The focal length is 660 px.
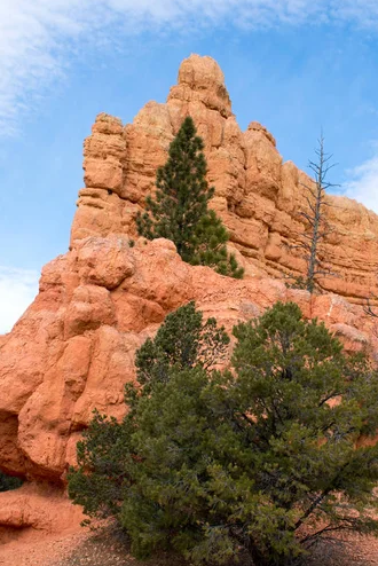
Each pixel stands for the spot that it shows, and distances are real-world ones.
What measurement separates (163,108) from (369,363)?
106ft

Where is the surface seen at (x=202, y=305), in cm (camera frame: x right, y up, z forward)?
(34, -57, 1669)

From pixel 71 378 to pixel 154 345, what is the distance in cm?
235

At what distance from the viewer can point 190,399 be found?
1070 centimetres

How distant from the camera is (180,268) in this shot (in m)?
17.4

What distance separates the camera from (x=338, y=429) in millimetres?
10247

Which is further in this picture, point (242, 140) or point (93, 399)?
point (242, 140)

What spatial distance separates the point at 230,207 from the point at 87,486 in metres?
31.2

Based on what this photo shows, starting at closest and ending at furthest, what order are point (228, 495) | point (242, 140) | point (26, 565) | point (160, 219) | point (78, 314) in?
point (228, 495), point (26, 565), point (78, 314), point (160, 219), point (242, 140)

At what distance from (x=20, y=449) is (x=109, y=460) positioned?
3601 millimetres

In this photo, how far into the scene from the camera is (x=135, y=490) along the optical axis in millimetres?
11488

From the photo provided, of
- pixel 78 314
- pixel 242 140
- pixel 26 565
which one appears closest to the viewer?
pixel 26 565

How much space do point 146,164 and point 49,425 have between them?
2832 centimetres

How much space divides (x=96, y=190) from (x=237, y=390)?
30581mm

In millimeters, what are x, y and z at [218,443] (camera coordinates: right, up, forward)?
(448, -2466, 10116)

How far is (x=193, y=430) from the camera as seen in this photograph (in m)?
10.5

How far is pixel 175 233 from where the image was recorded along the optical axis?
26.8m

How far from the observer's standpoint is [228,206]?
1666 inches

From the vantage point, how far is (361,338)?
1685 cm

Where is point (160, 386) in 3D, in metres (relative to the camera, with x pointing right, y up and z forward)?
(-0.50, -1.83, 11.66)

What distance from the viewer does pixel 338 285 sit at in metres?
46.7

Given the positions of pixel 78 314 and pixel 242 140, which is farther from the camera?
pixel 242 140
